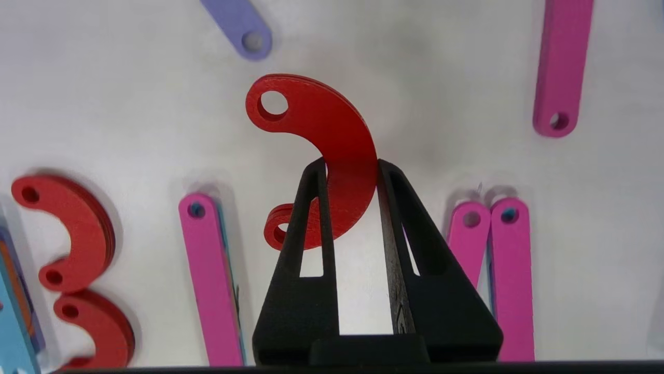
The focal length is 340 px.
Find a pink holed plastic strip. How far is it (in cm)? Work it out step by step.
Location: (199, 214)
Endpoints: (193, 284), (230, 277)
Apparent span = √((230 - 193)² + (284 - 277)²) = 38 px
True span ≈ 2.2 cm
Distance from the camera = focal length · true span / apparent span = 340 · 2.2 / 38 = 19.7 cm
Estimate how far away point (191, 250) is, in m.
0.183
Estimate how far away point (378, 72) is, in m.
0.167
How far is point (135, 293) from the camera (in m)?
0.203
